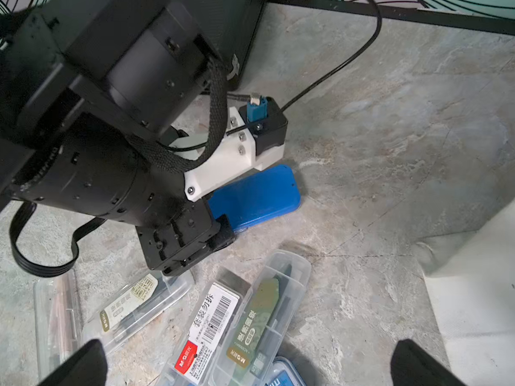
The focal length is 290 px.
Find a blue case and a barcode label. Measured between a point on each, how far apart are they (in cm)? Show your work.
Blue case: at (260, 197), depth ~ 31.0 cm
Barcode label: at (220, 301), depth ~ 27.8 cm
Offset in the image plane ~ 10.2 cm
Depth offset = 31.0 - 27.8 = 3.2 cm
Total distance = sqrt(offset in the image plane**2 + depth offset**2) = sqrt(10.2**2 + 3.2**2) = 10.7 cm
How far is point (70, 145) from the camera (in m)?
0.133
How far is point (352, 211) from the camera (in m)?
0.291
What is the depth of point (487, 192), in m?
0.264
